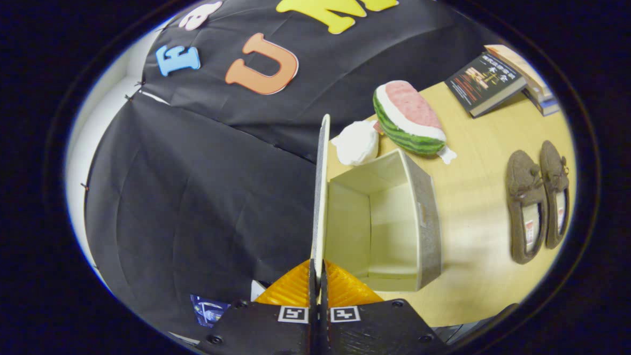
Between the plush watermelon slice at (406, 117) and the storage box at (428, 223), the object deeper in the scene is the plush watermelon slice.
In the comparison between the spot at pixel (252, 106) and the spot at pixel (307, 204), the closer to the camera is the spot at pixel (252, 106).
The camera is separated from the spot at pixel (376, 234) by 41 centimetres.
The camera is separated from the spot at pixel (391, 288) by 21 centimetres.
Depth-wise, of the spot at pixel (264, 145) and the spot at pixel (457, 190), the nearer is the spot at pixel (457, 190).
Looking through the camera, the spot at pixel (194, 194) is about 75 centimetres away.
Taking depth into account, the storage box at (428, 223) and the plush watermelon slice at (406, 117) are 27 centimetres apart.
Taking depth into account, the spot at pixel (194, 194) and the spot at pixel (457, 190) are 107 centimetres apart.
